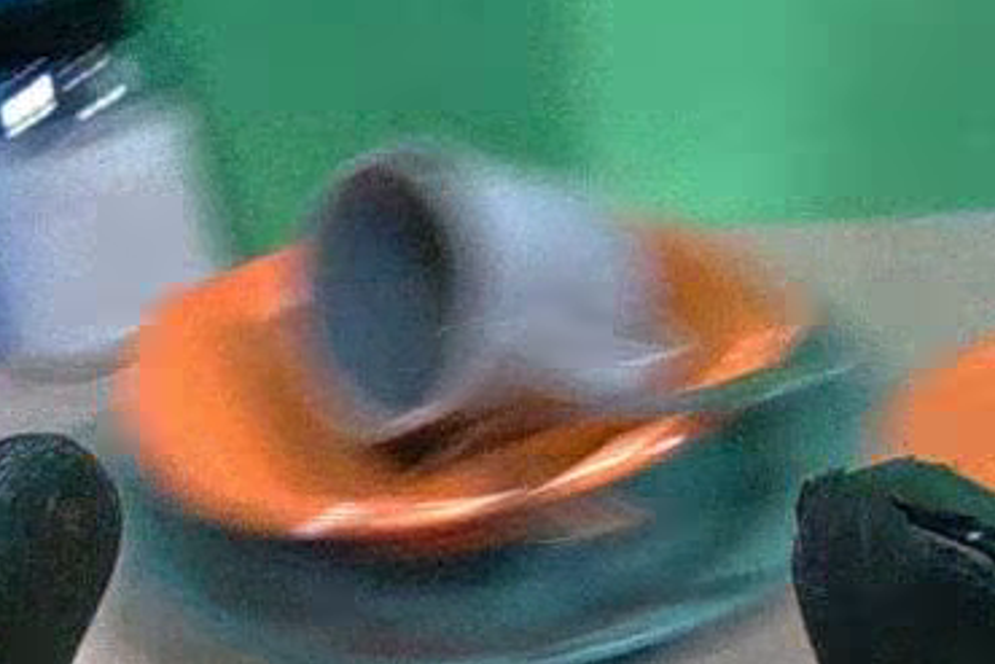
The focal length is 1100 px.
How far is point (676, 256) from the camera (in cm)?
32.3
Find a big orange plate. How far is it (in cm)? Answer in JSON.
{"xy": [221, 423], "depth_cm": 32.5}
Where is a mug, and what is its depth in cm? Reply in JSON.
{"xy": [471, 291], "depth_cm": 26.5}
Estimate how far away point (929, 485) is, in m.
0.09
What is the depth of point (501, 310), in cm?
26.1
